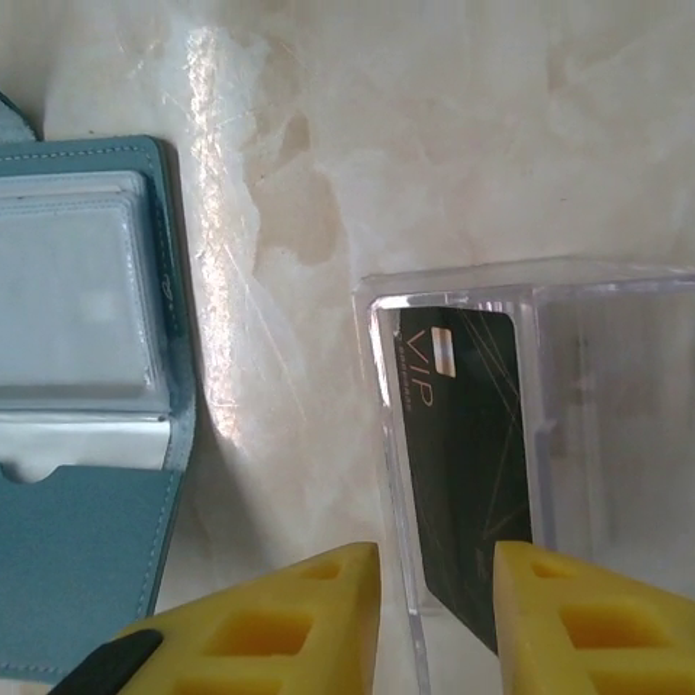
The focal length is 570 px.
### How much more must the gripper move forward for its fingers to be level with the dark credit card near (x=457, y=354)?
1.7 inches

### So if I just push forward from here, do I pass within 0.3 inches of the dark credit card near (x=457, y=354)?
No

